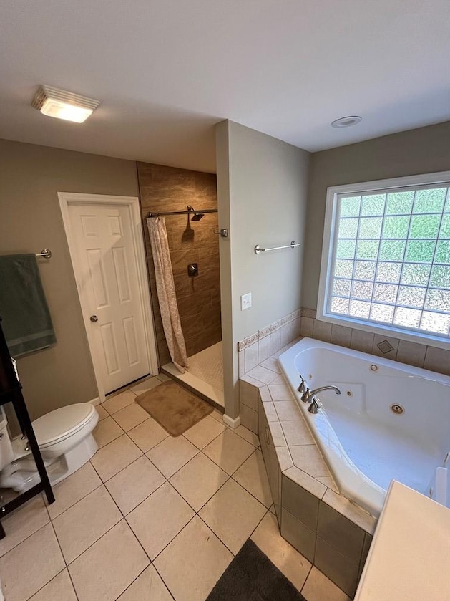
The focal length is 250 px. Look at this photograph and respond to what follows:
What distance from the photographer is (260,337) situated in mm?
2252

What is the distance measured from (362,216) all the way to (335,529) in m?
2.27

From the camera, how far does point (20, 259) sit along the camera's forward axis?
1789mm

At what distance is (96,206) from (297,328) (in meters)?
2.40

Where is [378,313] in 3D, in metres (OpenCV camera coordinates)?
(1.45, 0.12, 2.33)

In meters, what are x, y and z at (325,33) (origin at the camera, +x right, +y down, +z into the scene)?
(0.36, -0.94, 0.88)

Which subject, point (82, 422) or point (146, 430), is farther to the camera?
point (146, 430)

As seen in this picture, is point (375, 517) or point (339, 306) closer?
point (375, 517)

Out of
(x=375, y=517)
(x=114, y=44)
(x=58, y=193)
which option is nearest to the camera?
(x=114, y=44)

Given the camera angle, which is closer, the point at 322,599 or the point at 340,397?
the point at 322,599

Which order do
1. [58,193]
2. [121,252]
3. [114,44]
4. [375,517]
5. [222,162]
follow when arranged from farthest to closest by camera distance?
[121,252] > [58,193] > [222,162] > [375,517] > [114,44]

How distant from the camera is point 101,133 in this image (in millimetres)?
1672

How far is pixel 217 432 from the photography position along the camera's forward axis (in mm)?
2158

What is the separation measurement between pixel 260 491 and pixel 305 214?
2405 millimetres

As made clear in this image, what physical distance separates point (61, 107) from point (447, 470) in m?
2.96

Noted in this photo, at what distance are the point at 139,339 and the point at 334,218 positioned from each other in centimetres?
244

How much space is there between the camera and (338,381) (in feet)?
7.77

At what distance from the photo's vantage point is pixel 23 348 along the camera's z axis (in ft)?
6.20

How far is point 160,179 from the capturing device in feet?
8.54

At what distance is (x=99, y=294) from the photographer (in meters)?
2.42

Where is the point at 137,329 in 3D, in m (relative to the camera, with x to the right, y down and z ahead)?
(-1.01, 0.34, 2.81)

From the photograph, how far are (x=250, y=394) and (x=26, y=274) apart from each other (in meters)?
1.97

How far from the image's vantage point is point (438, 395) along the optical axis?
188cm
